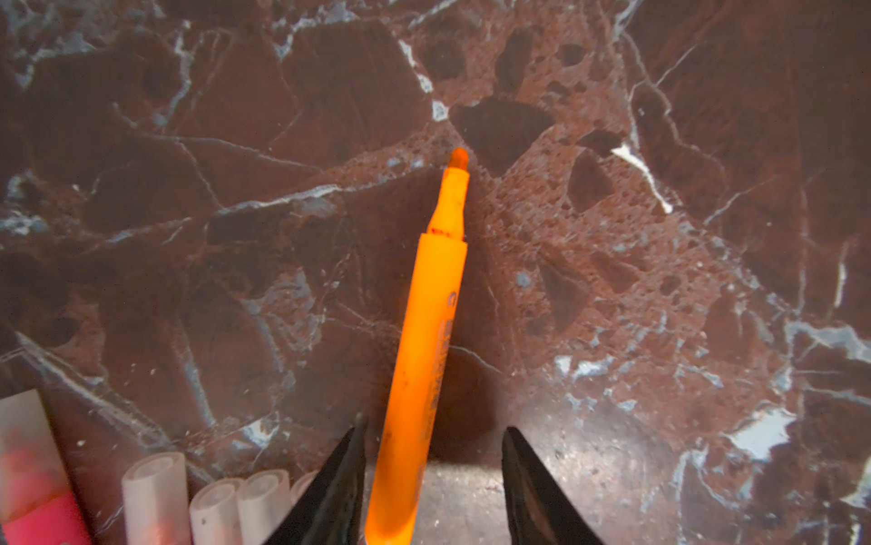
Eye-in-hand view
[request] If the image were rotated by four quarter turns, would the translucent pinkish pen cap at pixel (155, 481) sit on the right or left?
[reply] left
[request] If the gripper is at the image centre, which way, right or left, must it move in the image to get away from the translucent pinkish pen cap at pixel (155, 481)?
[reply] right
